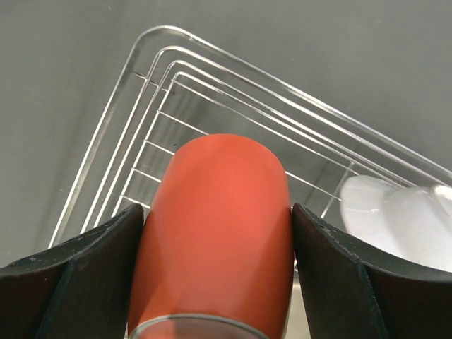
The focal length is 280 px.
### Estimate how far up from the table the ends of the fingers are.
The tool tip's height over the table is 14.5 cm.

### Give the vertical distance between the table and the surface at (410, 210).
The surface at (410, 210) is 11.7 cm above the table.

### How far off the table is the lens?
The lens's height over the table is 28.5 cm.

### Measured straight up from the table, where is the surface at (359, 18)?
Relative to the table, the height of the surface at (359, 18) is 0.0 cm.

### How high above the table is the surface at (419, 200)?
The surface at (419, 200) is 11.1 cm above the table.

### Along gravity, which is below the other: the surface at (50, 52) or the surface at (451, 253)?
Of the surface at (50, 52) and the surface at (451, 253), the surface at (50, 52) is lower.

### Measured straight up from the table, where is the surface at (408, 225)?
The surface at (408, 225) is 12.7 cm above the table.

